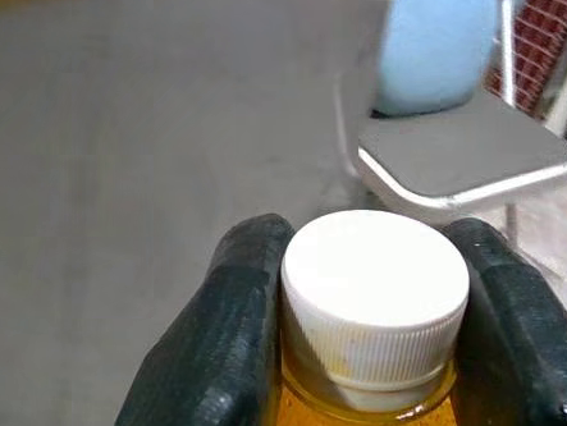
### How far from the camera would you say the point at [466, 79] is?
The camera is 92.3 centimetres from the point at [466, 79].

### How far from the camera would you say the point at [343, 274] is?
The camera is 7.5 centimetres from the point at [343, 274].

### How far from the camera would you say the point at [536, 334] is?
The camera is 6.0 centimetres from the point at [536, 334].

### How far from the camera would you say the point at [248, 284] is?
The camera is 7.1 centimetres from the point at [248, 284].

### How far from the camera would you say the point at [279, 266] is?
The camera is 7.9 centimetres from the point at [279, 266].

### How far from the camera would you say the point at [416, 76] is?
The camera is 87.4 centimetres from the point at [416, 76].

